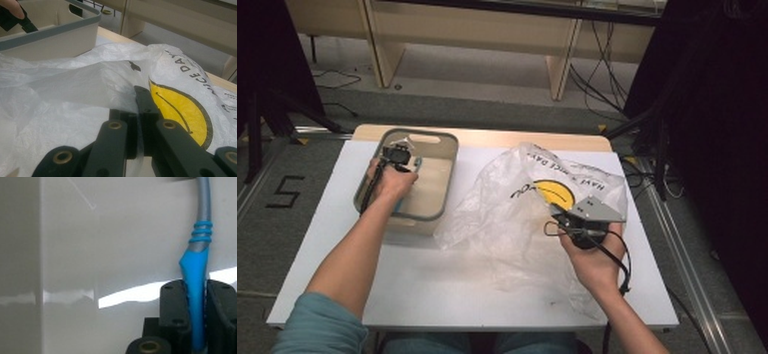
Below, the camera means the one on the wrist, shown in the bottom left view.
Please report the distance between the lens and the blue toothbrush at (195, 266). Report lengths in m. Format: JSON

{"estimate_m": 0.091}

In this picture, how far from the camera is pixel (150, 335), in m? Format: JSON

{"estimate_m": 0.080}

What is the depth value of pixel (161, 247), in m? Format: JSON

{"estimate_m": 0.123}

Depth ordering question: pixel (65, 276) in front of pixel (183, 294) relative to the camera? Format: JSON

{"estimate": false}

